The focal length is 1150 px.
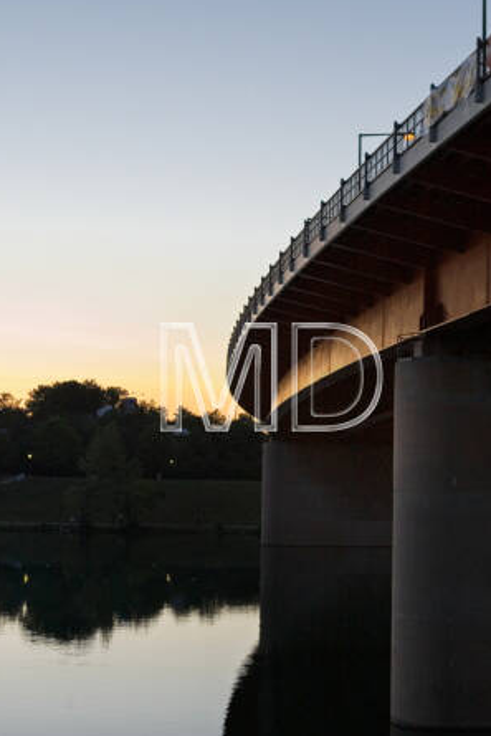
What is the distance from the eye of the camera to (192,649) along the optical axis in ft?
111

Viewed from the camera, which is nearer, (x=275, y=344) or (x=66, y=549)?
(x=275, y=344)

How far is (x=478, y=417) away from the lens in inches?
872

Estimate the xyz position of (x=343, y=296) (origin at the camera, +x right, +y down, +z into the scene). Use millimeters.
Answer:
(2655, -1934, 31229)

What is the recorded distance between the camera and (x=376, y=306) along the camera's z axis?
29.8 metres

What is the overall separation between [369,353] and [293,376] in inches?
710

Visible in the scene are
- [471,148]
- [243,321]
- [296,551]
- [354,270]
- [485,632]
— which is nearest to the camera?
[471,148]

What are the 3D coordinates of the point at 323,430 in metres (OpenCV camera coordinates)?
(4.06, 3.28, 59.93)

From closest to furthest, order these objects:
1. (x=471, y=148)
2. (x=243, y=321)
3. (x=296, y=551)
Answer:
1. (x=471, y=148)
2. (x=243, y=321)
3. (x=296, y=551)

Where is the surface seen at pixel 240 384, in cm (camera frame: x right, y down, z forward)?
(-26, 87, 6024)

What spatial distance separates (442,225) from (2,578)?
38785mm

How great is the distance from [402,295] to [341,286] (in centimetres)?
293

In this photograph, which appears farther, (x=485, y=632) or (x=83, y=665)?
(x=83, y=665)

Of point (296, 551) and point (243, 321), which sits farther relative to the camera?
point (296, 551)

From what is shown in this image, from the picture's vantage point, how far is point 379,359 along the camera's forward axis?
31099mm

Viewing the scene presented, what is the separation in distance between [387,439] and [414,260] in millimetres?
42817

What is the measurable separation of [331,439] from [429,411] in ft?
150

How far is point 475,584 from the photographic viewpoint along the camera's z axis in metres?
21.6

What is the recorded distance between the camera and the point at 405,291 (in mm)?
26452

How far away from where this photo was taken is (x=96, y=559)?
67.3m

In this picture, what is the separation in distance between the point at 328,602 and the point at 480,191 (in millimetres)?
28268

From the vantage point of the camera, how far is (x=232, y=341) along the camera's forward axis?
5276 centimetres

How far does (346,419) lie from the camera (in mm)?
57879
